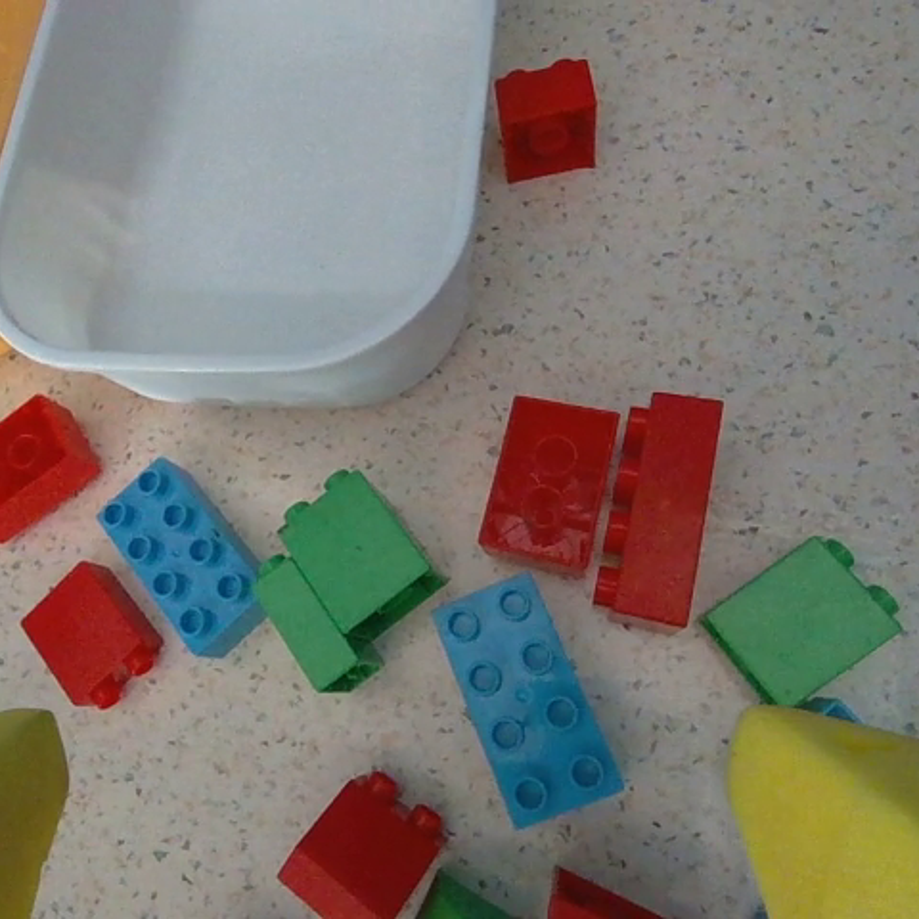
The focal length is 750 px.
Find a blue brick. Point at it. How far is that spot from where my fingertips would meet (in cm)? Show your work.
Where the fingertips would meet: pixel (393, 745), depth ≈ 9.3 cm
Blue brick: pixel (529, 697), depth ≈ 20.8 cm
Ahead = object depth - fingertip depth = 20.8 - 9.3 = 11.5 cm
Right of the fingertips ≈ 4.0 cm
Down from the fingertips ≈ 3.0 cm
Total distance = √(ahead² + right² + down²) = √(11.5² + 4.0² + 3.0²) = 12.5 cm
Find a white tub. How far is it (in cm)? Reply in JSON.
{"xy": [228, 173], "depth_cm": 30.9}
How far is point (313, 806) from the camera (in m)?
0.233
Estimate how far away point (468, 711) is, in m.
0.230
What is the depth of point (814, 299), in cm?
23.9
